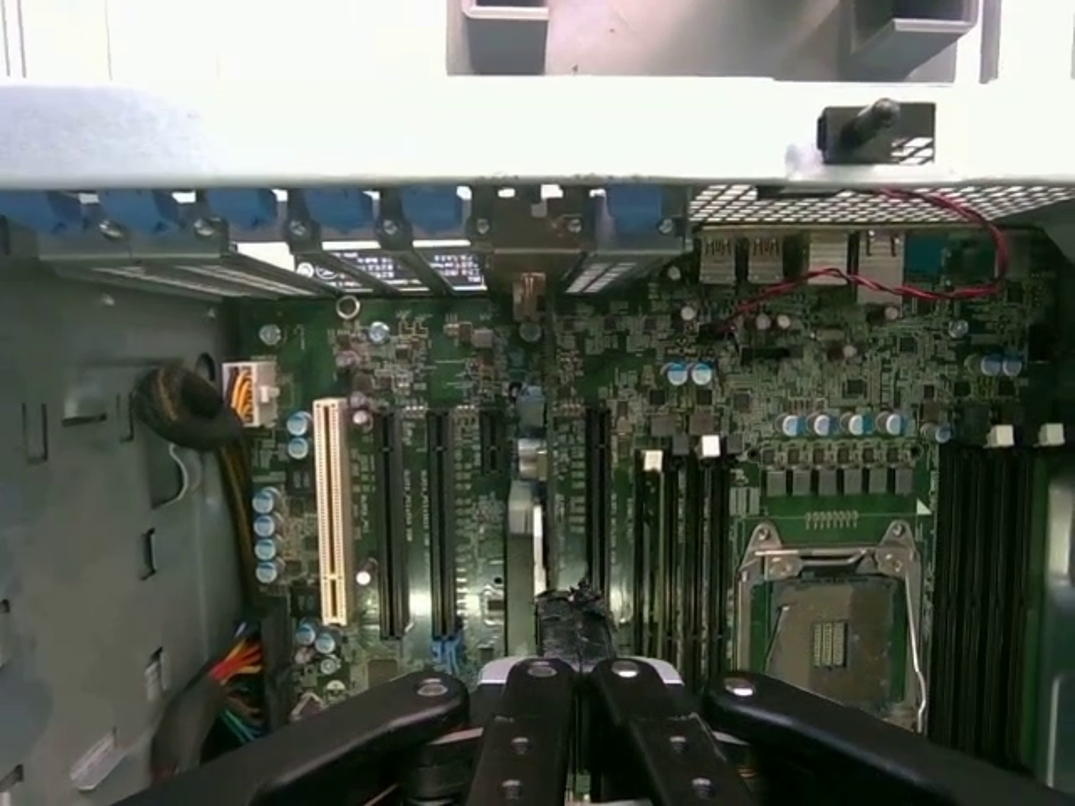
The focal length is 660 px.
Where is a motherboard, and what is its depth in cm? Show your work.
Location: (699, 452)
Endpoints: (254, 480), (939, 480)
Span in pixels = 939 − 254 = 685 px
True span ≈ 27.4 cm
Depth = focal length × true span / span in pixels = 660 × 27.4 / 685 = 26.4 cm
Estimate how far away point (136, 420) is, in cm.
19.6
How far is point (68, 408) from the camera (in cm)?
16.5
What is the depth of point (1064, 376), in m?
0.26
